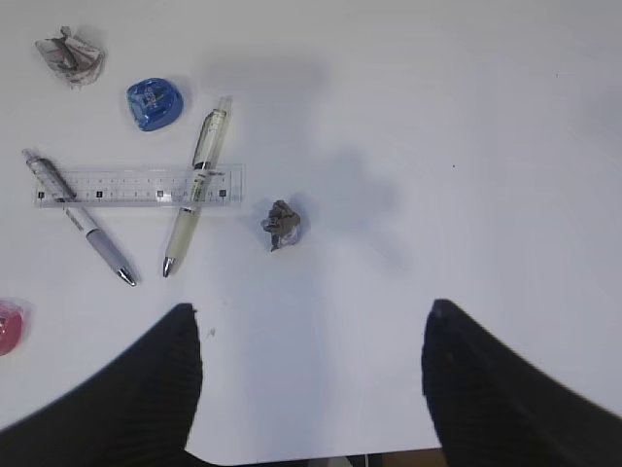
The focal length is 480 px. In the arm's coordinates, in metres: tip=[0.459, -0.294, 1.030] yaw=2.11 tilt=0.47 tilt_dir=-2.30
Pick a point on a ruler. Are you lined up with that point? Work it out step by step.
Ruler: pixel (120, 187)
Where the gripper would land: (350, 255)
Gap right in the image: about -0.184 m
Gap up in the image: about 0.055 m
Image right, in the arm's axes = (cos(yaw), sin(yaw)) = (cos(2.11), sin(2.11)) = (-0.513, 0.858)
Image up, in the arm's axes = (-sin(yaw), cos(yaw)) = (-0.858, -0.513)
Move = gap right * image right + gap up * image up = -0.184 * (-0.513, 0.858) + 0.055 * (-0.858, -0.513) = (0.047, -0.186) m
New position = tip + move = (0.459, -0.294) + (0.047, -0.186) = (0.506, -0.480) m
Distance to move = sqrt(0.047^2 + (-0.186)^2) = 0.192 m
Lined up (within 0.02 m)? 0.192 >= 0.02, so no
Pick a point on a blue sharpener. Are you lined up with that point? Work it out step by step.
Blue sharpener: pixel (154, 101)
Where the gripper would land: (350, 255)
Gap right in the image: about -0.153 m
Gap up in the image: about 0.122 m
Image right, in the arm's axes = (cos(yaw), sin(yaw)) = (cos(2.11), sin(2.11)) = (-0.513, 0.858)
Image up, in the arm's axes = (-sin(yaw), cos(yaw)) = (-0.858, -0.513)
Move = gap right * image right + gap up * image up = -0.153 * (-0.513, 0.858) + 0.122 * (-0.858, -0.513) = (-0.026, -0.194) m
New position = tip + move = (0.459, -0.294) + (-0.026, -0.194) = (0.433, -0.488) m
Distance to move = sqrt((-0.026)^2 + (-0.194)^2) = 0.196 m
Lined up (within 0.02 m)? 0.196 >= 0.02, so no
